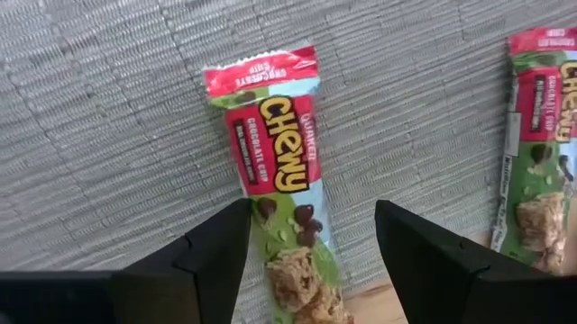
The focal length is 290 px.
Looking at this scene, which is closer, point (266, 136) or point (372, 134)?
point (266, 136)

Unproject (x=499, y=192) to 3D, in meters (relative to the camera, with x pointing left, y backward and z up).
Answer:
(-0.102, -0.142, -0.014)

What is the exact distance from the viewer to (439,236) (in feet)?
0.249

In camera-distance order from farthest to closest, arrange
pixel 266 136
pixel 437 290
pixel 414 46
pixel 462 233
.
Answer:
pixel 462 233, pixel 414 46, pixel 266 136, pixel 437 290

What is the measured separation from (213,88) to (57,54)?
0.052 meters

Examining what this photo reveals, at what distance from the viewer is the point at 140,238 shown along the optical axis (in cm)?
11.4

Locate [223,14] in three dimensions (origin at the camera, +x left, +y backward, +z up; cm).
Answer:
(2.3, -9.9, 5.1)

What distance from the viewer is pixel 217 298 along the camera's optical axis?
0.237 ft

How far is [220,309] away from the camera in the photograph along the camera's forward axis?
0.074m

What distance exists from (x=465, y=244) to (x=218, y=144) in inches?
3.34

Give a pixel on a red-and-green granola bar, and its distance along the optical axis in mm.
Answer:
[278, 193], 98 mm

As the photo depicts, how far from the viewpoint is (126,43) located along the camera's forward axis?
0.315 ft

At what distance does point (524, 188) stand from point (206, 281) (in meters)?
0.136

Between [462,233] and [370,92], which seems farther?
[462,233]

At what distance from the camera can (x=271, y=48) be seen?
10.5 centimetres

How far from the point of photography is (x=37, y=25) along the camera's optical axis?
0.090 meters

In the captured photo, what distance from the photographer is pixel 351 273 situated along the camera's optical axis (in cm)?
13.8

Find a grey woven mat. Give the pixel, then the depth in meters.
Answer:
(109,118), 0.101 meters

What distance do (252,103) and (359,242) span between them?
8.3 cm
